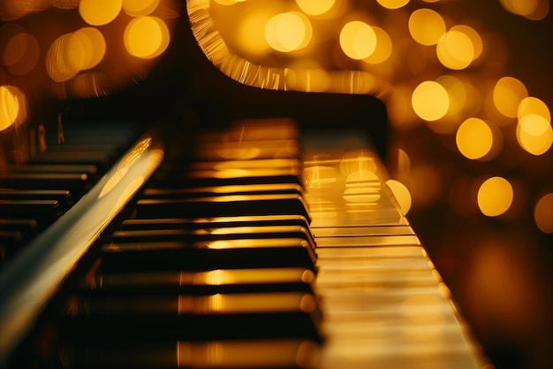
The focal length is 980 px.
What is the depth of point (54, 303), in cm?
35.5
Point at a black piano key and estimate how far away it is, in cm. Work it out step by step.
Position in the image: (193, 318)
Endpoints: (62, 319), (320, 314)
Span in pixels = sqrt((320 - 62)^2 + (319 - 314)^2) = 258 px
Real span: about 9.3 cm
Depth = focal length * real span / span in pixels = 980 * 9.3 / 258 = 35.3 cm
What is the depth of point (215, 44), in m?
0.48
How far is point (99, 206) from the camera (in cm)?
38.9
